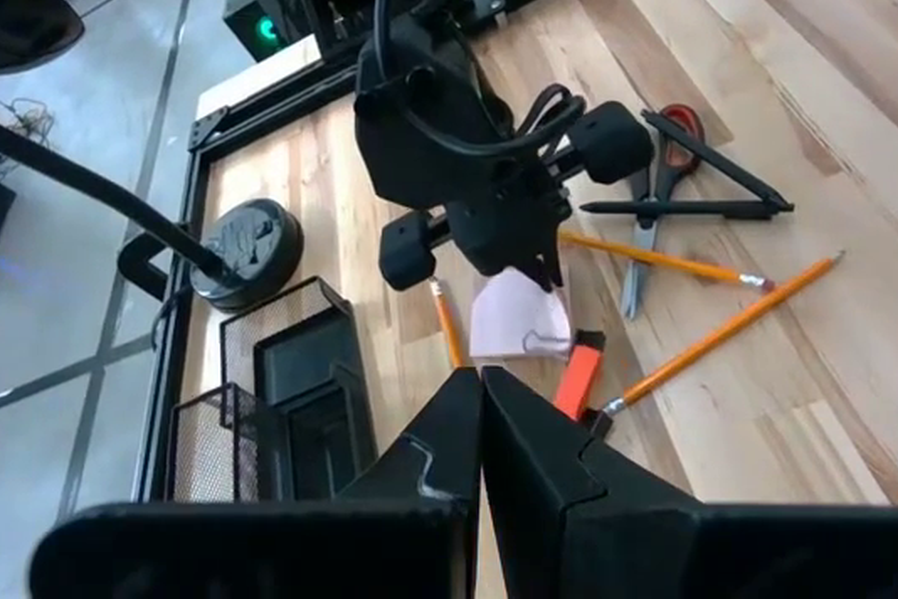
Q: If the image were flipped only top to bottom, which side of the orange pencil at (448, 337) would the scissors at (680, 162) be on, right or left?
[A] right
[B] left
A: A
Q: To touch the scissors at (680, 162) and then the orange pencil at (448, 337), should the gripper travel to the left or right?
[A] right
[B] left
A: B
